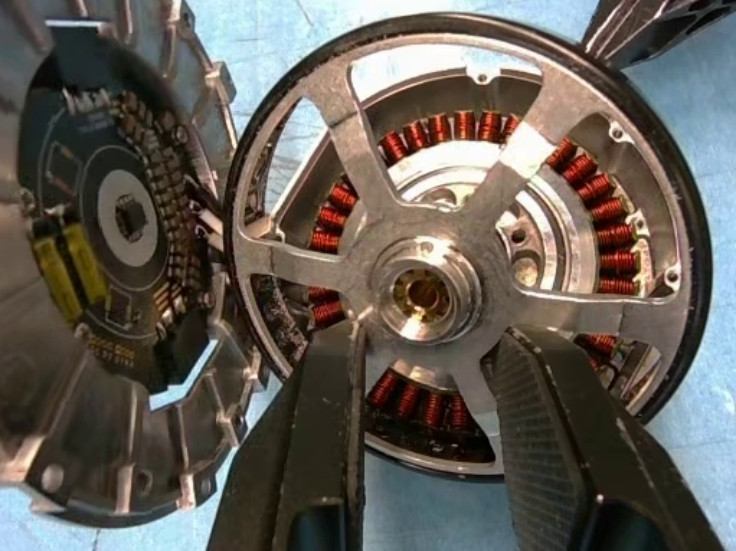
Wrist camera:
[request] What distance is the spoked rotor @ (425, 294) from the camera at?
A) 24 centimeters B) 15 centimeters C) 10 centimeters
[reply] C
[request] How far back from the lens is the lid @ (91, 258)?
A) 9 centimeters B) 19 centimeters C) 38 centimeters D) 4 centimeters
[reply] A
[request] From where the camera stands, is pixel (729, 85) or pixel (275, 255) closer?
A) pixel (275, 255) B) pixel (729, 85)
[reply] A
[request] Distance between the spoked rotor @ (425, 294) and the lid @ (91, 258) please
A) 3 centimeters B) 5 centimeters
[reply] B
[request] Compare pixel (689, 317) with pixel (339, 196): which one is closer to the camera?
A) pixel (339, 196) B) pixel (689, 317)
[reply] B
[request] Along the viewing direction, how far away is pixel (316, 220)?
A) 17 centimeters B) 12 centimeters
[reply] B
